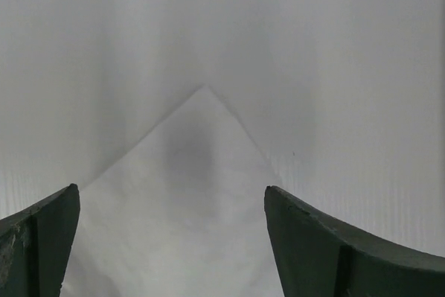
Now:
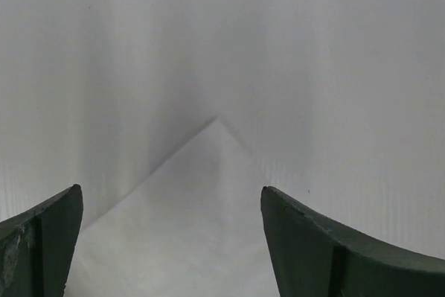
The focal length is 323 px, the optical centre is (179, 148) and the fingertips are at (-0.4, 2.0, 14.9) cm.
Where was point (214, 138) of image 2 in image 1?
[205, 108]
